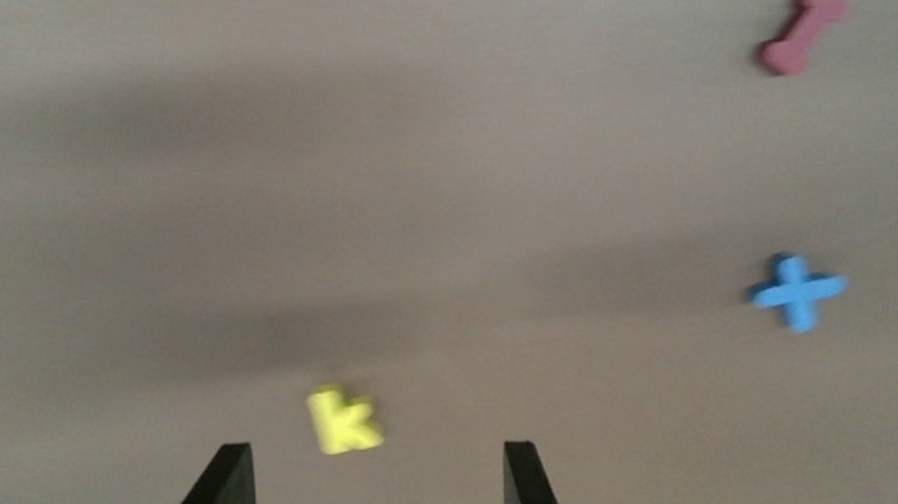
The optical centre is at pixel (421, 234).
Q: Estimate the red letter's position minus the fingertip point, component-wise along the camera axes x right, y down, z forward, in metres.
A: (0.162, -0.140, 0.086)
Q: Using a camera-centered coordinate system with x right, y down, z forward, where is the blue plus, in metres?
A: (0.170, 0.026, 0.285)
